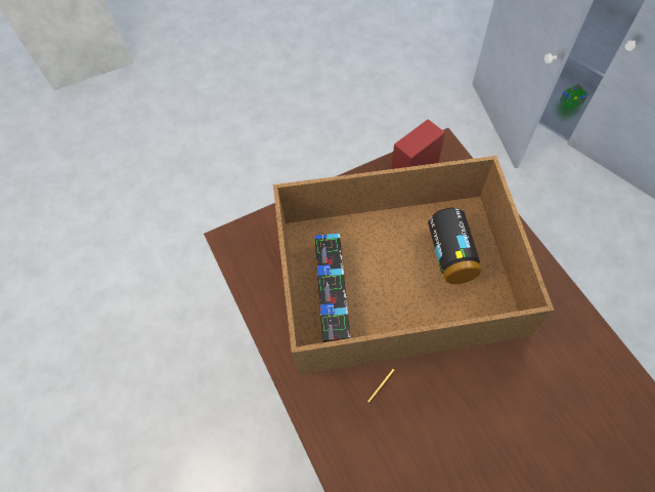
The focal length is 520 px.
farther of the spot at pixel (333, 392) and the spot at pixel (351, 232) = The spot at pixel (351, 232).
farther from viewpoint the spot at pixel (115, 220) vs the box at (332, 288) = The spot at pixel (115, 220).
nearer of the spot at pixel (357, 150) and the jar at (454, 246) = The jar at (454, 246).
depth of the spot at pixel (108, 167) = 1885 mm.
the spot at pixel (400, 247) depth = 972 mm.
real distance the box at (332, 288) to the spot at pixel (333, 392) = 170 mm.
